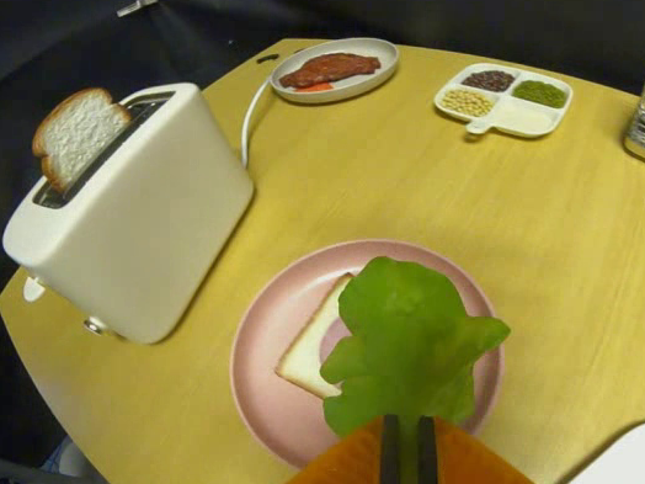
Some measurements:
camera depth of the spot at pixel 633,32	364 mm
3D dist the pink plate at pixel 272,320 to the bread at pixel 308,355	56 mm
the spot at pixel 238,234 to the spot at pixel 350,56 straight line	380 mm
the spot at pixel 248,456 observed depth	273 mm
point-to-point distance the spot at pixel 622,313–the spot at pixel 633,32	467 mm
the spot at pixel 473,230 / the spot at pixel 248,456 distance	294 mm
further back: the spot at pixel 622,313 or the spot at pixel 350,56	the spot at pixel 350,56
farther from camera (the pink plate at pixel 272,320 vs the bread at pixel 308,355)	the pink plate
